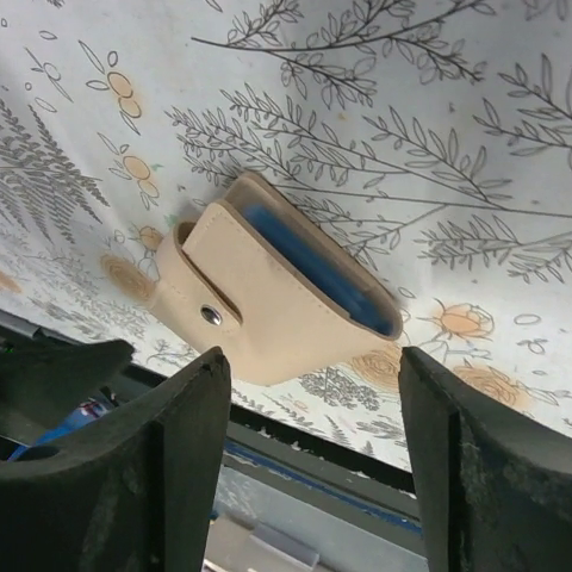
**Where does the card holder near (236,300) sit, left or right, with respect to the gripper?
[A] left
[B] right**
[A] left

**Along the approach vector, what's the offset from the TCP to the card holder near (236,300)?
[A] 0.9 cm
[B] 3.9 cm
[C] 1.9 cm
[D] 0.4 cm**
[B] 3.9 cm

